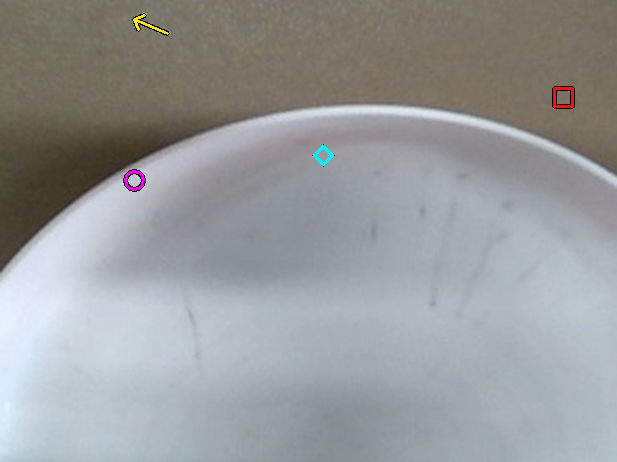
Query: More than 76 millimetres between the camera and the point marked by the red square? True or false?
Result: True
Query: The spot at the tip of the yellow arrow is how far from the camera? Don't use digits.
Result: One hundred sixty-five millimetres
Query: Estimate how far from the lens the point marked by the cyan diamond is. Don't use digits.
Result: One hundred sixty-five millimetres
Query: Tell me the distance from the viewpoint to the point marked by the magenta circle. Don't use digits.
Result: One hundred fifty-three millimetres
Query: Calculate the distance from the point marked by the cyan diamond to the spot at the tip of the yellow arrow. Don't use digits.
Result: Forty-six millimetres
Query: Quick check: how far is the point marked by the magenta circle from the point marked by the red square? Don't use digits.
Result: Ninety millimetres
